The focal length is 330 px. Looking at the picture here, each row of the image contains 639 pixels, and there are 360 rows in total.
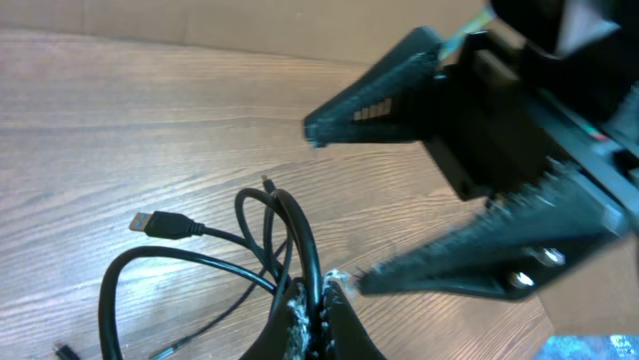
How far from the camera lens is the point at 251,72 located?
2.130 feet

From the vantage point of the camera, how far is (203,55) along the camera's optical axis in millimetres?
606

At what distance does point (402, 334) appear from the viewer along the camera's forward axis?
1.913 ft

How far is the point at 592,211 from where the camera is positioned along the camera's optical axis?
0.10 m

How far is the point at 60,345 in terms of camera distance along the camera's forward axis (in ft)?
1.14

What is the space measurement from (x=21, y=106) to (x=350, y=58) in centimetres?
64.9

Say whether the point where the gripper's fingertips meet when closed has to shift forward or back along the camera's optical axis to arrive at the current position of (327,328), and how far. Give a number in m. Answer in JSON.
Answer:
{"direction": "back", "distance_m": 0.028}

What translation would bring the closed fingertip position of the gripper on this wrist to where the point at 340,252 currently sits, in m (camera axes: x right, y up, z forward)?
(0.038, -0.096, 0.490)

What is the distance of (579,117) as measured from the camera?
0.389ft

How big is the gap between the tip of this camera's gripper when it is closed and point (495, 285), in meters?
0.08

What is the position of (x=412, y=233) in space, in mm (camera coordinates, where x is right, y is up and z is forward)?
(199, -115, 701)

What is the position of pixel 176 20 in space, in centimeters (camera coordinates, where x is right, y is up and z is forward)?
(-24.2, 26.8, 54.0)

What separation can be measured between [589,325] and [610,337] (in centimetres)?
4.0

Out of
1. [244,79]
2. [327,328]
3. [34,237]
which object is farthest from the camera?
[244,79]

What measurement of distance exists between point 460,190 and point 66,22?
59.4 centimetres

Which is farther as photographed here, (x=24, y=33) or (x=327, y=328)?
(x=24, y=33)

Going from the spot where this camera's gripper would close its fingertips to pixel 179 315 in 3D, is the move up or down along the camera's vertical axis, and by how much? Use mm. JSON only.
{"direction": "down", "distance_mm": 141}

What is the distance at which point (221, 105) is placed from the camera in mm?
581

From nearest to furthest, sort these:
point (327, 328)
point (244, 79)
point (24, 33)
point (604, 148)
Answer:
1. point (327, 328)
2. point (604, 148)
3. point (24, 33)
4. point (244, 79)

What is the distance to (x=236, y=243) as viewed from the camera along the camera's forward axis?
0.49m

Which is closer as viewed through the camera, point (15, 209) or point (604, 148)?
point (604, 148)

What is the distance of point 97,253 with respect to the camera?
0.40 metres

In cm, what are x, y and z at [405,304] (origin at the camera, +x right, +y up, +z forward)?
(16.2, -23.5, 61.3)

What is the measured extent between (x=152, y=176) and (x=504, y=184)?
0.46 m

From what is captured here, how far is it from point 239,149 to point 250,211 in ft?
0.37
